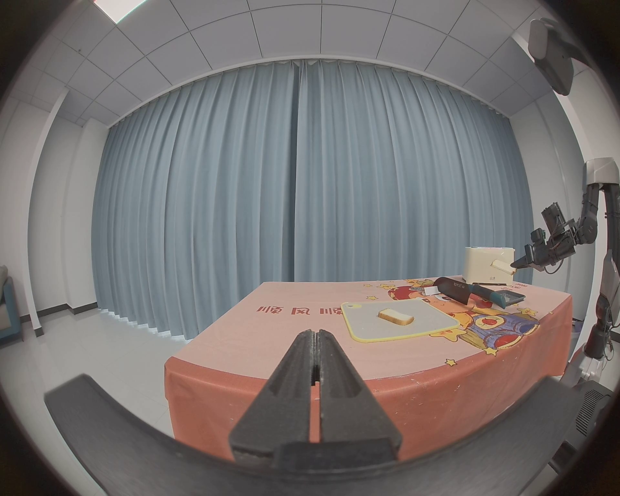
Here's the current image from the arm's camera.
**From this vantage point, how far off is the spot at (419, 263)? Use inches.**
47.5 inches from the camera.

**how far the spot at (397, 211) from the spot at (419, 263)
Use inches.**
It's about 17.8 inches.

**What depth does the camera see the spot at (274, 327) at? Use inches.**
The camera is 13.4 inches from the spot at (274, 327).

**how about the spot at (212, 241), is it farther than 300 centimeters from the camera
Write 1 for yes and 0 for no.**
0

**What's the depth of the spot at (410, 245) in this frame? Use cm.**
It's about 122.1 centimeters away.

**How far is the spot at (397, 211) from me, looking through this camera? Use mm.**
1196 millimeters or so.

